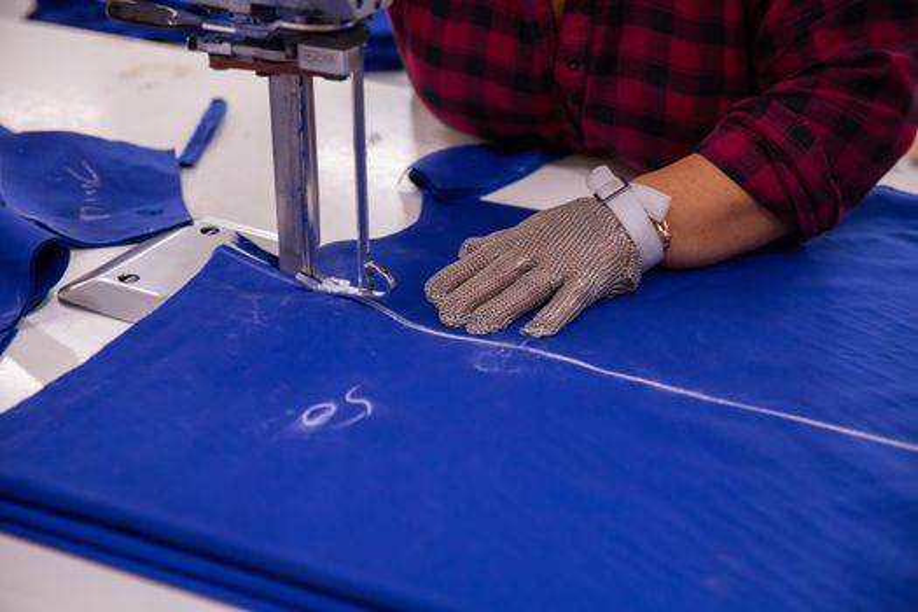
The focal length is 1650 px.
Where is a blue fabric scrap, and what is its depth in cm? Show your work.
Position in the image: (203, 133)
Opposite edges: (184, 166), (222, 98)
Span in the image = sqrt((222 - 184)**2 + (166 - 98)**2) = 78 px
True span ~ 7.1 cm
Depth = focal length * true span / span in the image = 1650 * 7.1 / 78 = 150.2 cm
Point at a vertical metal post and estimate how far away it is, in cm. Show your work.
Position in the image: (361, 170)
Opposite edges: (357, 48), (364, 287)
Span in the image = sqrt((364 - 357)**2 + (287 - 48)**2) = 239 px
True span ~ 16.8 cm
Depth = focal length * true span / span in the image = 1650 * 16.8 / 239 = 116.0 cm
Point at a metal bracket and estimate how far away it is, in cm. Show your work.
Position in the image: (151, 271)
Opposite edges: (65, 303), (263, 233)
Span in the image = sqrt((263 - 65)**2 + (303 - 233)**2) = 210 px
True span ~ 15.6 cm
Depth = focal length * true span / span in the image = 1650 * 15.6 / 210 = 122.6 cm
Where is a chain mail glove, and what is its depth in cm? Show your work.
Position in the image: (549, 264)
Opposite edges: (438, 308), (667, 205)
Span in the image = sqrt((667 - 438)**2 + (308 - 205)**2) = 251 px
True span ~ 18.7 cm
Depth = focal length * true span / span in the image = 1650 * 18.7 / 251 = 122.9 cm
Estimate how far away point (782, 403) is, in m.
1.131
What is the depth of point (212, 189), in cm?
140.8
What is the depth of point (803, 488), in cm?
105.7
